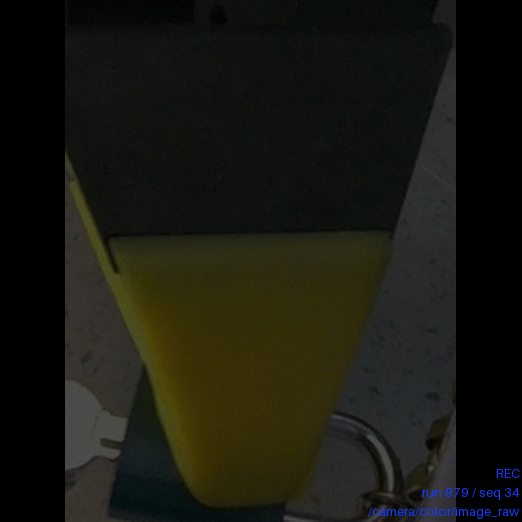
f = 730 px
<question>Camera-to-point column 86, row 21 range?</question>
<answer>4.3in</answer>
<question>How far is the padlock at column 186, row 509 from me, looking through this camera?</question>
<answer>3.8in</answer>
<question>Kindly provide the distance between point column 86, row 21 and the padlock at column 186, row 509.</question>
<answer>2.8in</answer>
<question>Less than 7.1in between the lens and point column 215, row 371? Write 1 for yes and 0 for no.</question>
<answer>1</answer>
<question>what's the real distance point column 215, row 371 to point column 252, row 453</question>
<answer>0.5in</answer>
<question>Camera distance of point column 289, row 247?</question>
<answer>3.4in</answer>
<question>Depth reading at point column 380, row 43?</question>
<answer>3.9in</answer>
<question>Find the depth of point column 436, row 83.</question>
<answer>3.9in</answer>
